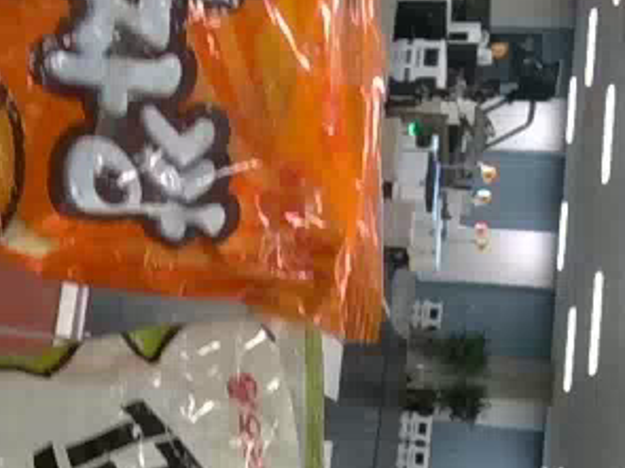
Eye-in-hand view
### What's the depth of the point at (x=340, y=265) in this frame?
roughly 27.3 cm

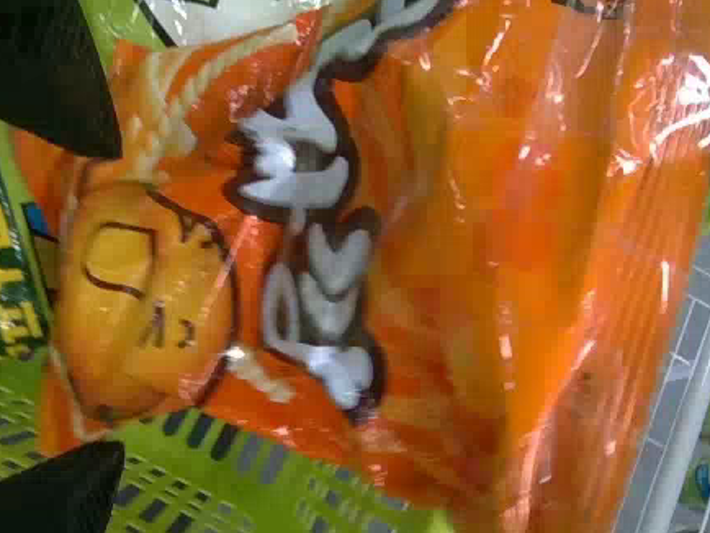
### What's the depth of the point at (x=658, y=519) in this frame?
roughly 33.0 cm

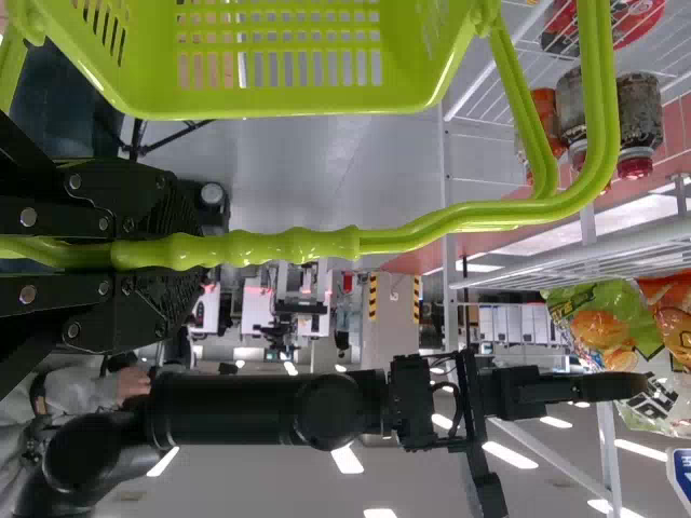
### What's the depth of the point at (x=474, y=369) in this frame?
roughly 46.0 cm

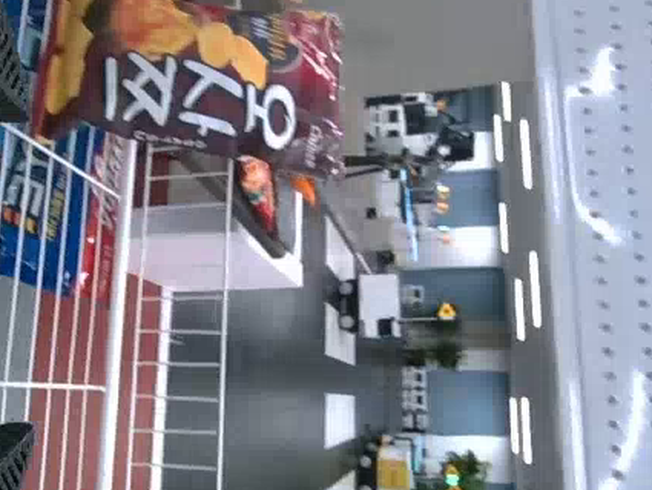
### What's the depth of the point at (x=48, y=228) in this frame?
roughly 46.8 cm

